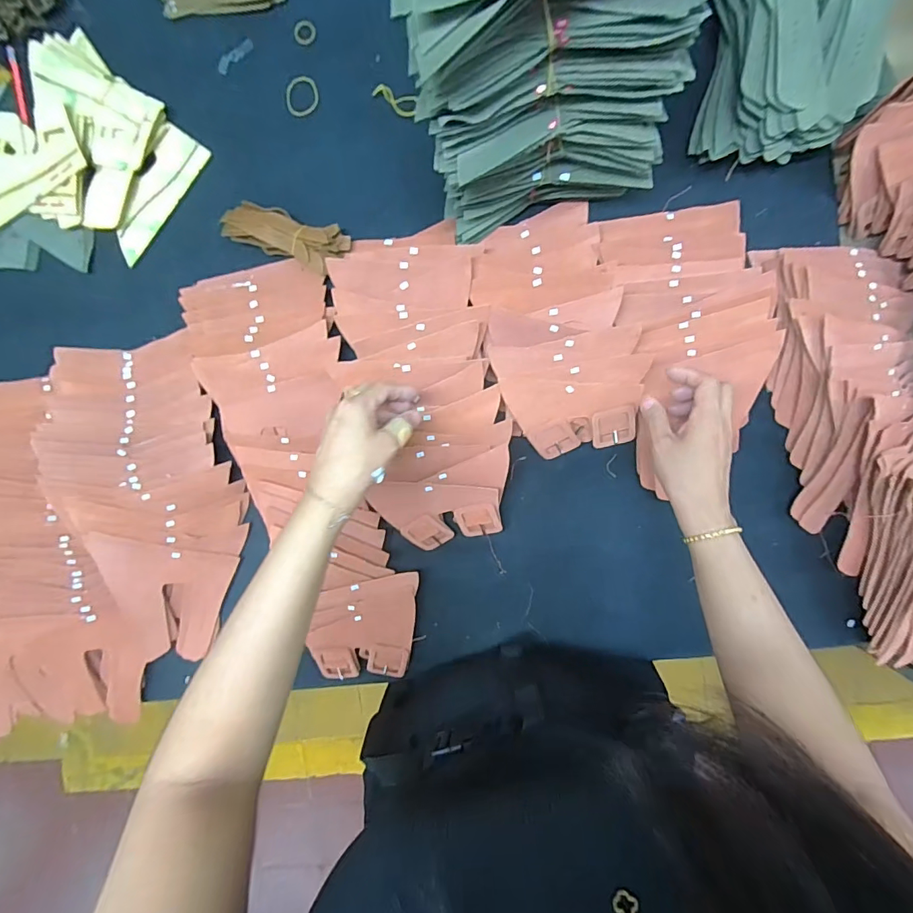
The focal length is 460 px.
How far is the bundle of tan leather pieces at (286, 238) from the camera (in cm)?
53.0
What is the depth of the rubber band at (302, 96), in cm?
53.4
